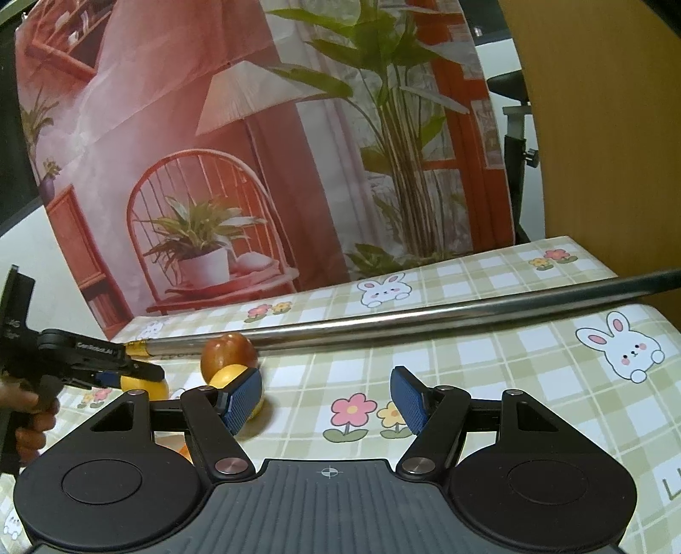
pixel (427, 324)/pixel (111, 288) farther from lens	Pixel (111, 288).
pixel (284, 426) camera depth	284 millimeters.
pixel (512, 254) distance from viewpoint	438 millimeters.
